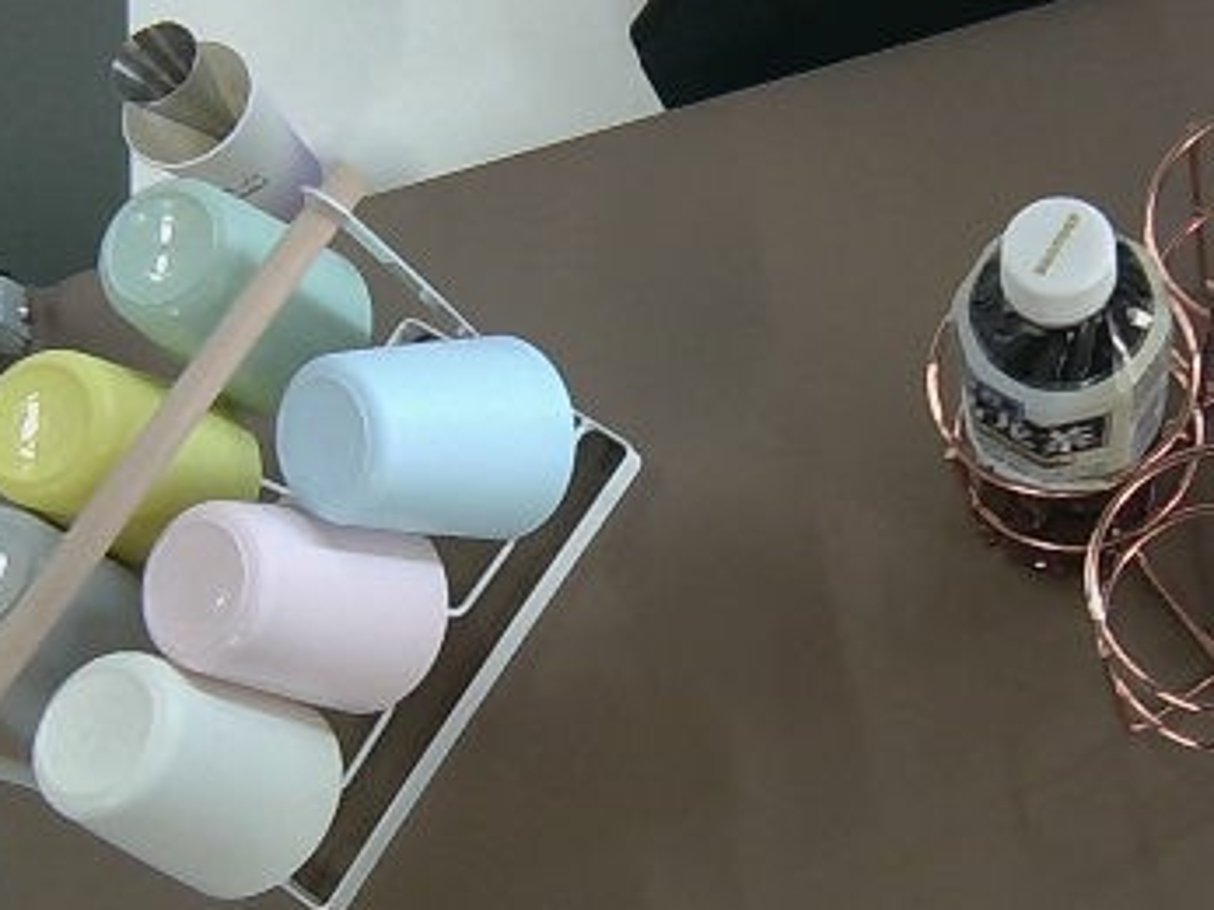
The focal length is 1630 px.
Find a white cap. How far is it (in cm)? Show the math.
Pixel: (1058, 250)
Edges: (1058, 197), (1058, 327)
Size in pixels = 327 - 197 = 130 px
Real size ≈ 3.7 cm
Distance from the camera = focal length · real size / size in pixels = 1630 · 3.7 / 130 = 46.4 cm
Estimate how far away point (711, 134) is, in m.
0.739
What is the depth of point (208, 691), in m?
0.513
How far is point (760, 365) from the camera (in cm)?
69.8
